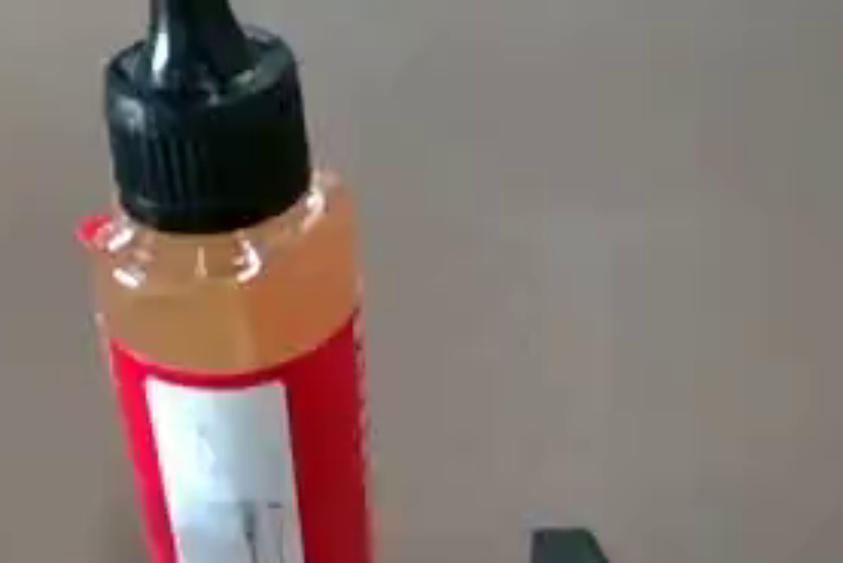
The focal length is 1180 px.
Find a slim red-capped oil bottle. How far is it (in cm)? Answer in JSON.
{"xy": [226, 248], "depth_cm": 13.0}
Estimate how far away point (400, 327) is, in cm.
24.9
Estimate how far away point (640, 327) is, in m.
0.241
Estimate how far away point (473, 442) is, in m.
0.217
